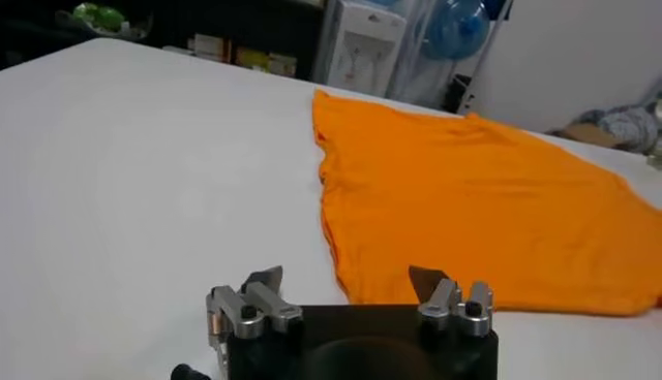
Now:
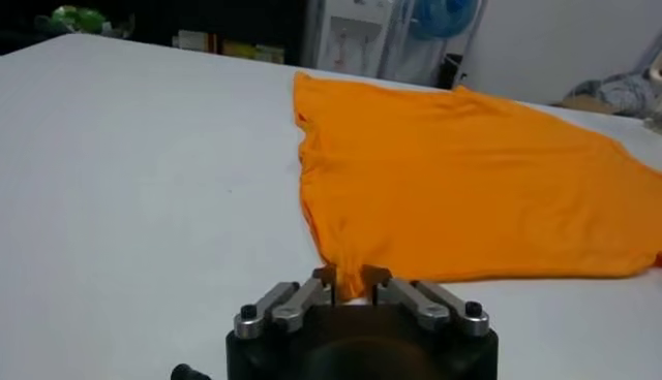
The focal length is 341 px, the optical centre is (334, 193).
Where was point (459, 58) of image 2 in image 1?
[468, 79]
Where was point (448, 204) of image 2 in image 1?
[459, 233]
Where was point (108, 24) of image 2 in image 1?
[126, 23]
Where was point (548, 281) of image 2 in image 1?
[554, 315]
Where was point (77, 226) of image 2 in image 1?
[112, 234]
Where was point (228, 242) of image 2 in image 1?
[253, 258]
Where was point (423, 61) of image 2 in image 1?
[432, 80]
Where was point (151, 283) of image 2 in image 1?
[183, 295]
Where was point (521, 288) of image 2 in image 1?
[529, 321]
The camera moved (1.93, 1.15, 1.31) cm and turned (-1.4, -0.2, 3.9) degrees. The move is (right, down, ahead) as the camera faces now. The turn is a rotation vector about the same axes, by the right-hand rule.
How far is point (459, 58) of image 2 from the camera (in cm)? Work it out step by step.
In image 1: (468, 79)
Lens distortion: small
With the camera's turn undone = (468, 79) rotated by (1.4, 0.2, -3.9) degrees = (462, 60)
Disparity in x = 462 - 459 = 3 px, too small to triangulate
Estimated depth ≈ 190.0 cm
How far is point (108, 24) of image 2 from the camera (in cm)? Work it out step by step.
In image 1: (126, 23)
Lens distortion: small
With the camera's turn undone = (126, 23) rotated by (1.4, 0.2, -3.9) degrees = (114, 28)
Disparity in x = 114 - 108 = 6 px, too small to triangulate
Estimated depth ≈ 147.7 cm
